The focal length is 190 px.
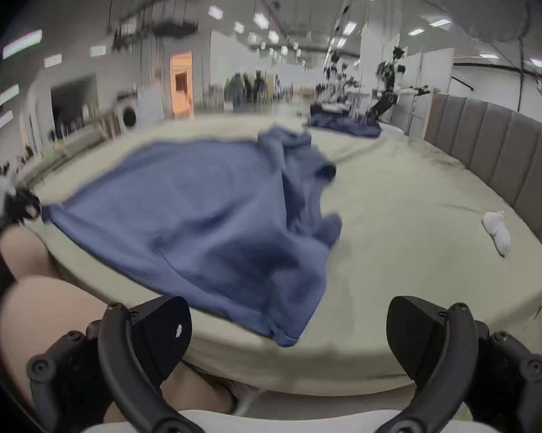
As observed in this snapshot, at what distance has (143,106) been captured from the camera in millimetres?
2087

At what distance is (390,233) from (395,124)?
431.1 centimetres

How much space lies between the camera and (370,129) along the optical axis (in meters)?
0.715

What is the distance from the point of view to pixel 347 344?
119 millimetres

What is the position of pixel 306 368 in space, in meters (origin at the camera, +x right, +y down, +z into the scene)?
(0.025, 0.118, 0.114)

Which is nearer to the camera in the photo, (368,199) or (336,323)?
(336,323)

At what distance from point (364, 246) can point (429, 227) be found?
140 mm

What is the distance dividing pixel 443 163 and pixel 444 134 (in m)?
0.390

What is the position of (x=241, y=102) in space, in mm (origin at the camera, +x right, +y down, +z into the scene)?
(-1208, -4296, 6236)

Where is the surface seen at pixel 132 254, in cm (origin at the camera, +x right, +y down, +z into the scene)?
(-16.1, 4.4, 17.9)

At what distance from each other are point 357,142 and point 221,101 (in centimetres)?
700.9

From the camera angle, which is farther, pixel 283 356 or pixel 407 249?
pixel 407 249

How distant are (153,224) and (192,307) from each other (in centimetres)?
13.0

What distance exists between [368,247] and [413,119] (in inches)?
144.24

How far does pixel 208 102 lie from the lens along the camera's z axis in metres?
5.947

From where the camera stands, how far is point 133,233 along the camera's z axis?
0.675ft

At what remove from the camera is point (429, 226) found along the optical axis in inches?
8.94

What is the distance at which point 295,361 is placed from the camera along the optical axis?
117 millimetres

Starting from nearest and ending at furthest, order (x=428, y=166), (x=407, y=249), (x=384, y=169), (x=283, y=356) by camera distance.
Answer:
(x=283, y=356) < (x=407, y=249) < (x=384, y=169) < (x=428, y=166)

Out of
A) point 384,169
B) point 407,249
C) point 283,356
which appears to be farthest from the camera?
point 384,169

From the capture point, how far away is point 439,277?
15.3 cm

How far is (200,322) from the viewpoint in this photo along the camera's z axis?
0.137 m

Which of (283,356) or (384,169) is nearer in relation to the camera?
(283,356)
